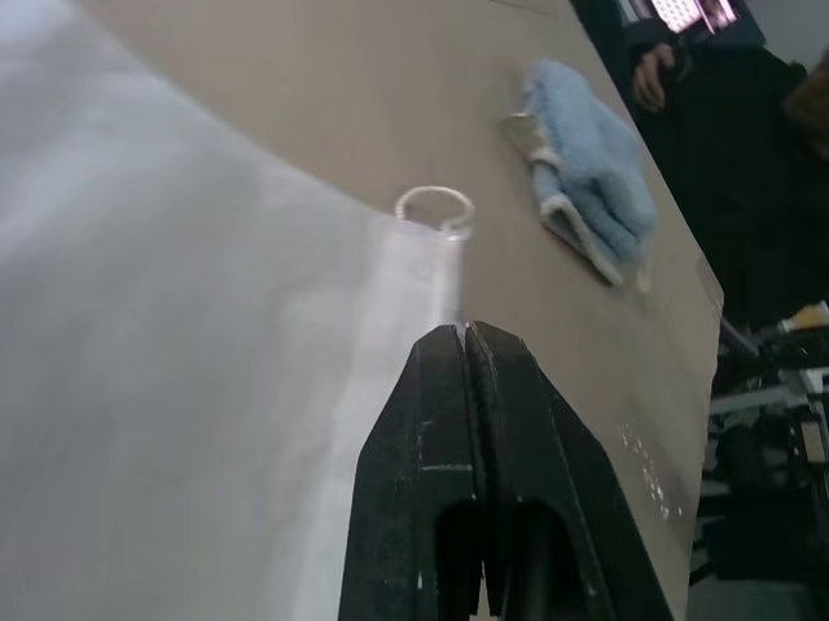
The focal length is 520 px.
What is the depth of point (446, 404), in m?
0.069
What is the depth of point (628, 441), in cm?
29.2
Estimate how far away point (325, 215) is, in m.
0.187
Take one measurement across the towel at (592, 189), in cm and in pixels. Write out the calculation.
Real span ≈ 16.3 cm
Edges: (541, 60), (622, 264)
Span in pixels = √((622 − 541)² + (264 − 60)²) = 219 px
